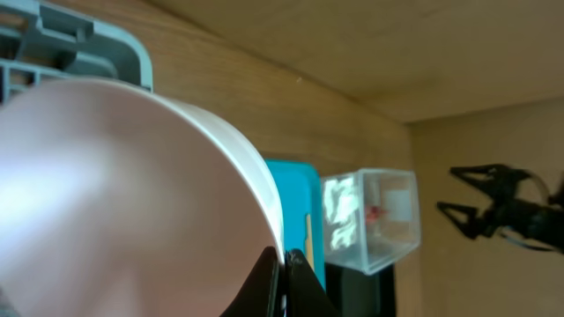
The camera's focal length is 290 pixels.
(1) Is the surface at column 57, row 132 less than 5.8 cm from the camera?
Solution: no
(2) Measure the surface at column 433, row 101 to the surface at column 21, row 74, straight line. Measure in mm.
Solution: 817 mm
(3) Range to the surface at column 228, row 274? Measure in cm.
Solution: 13.0 cm
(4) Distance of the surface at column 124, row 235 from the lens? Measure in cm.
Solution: 13.6 cm
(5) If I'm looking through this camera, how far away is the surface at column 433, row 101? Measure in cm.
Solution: 76.2 cm
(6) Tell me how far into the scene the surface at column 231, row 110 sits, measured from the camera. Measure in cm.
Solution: 41.9 cm
